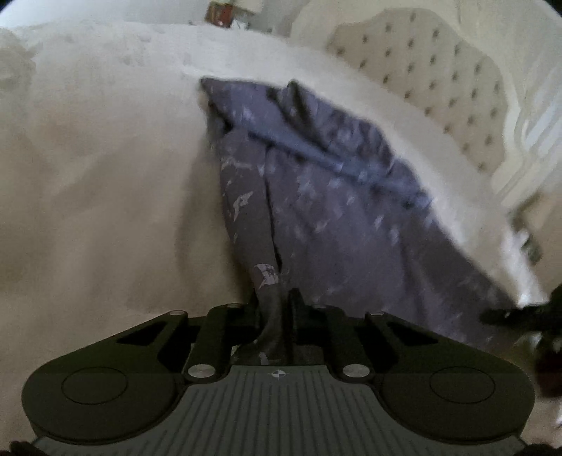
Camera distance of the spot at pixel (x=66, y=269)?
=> 122 mm.
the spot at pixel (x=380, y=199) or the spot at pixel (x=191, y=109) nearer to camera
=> The spot at pixel (x=191, y=109).
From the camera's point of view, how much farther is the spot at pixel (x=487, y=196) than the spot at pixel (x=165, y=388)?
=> 859 mm.
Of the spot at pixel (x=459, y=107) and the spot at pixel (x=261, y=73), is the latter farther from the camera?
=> No.
